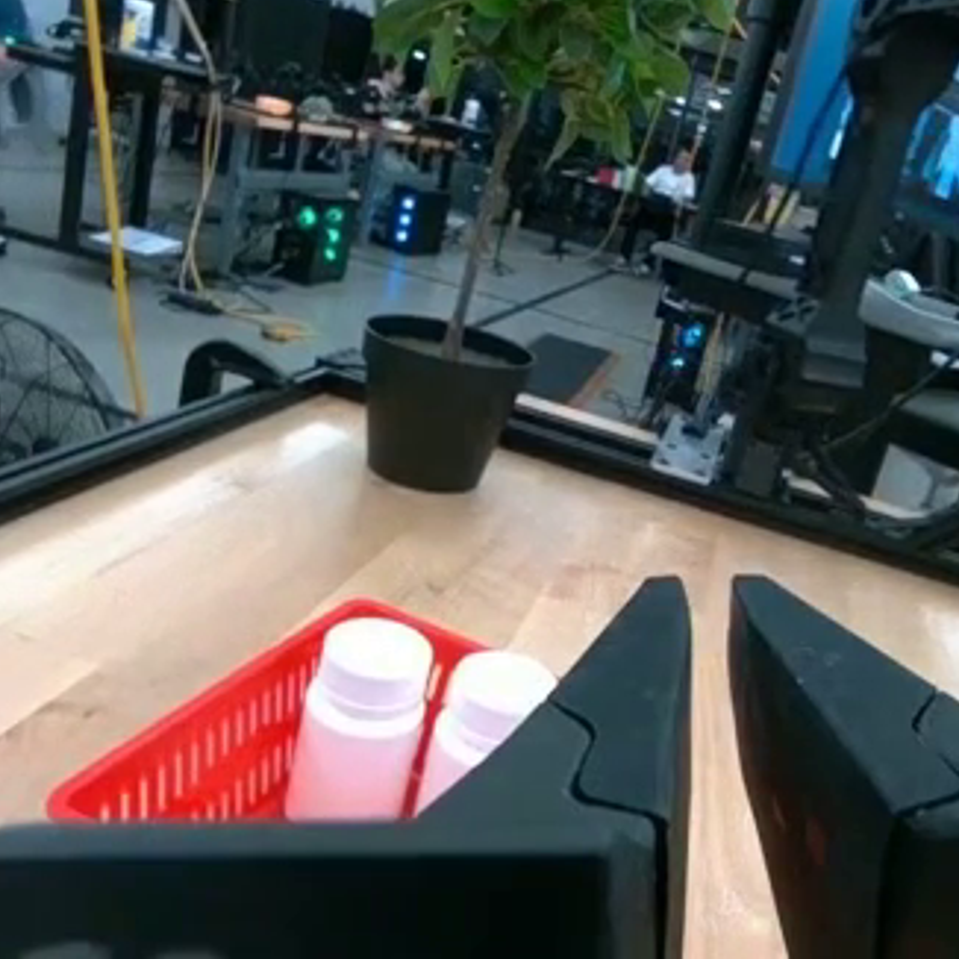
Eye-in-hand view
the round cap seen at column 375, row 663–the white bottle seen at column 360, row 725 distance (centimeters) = 1.9
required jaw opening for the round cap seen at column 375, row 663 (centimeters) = 3.4
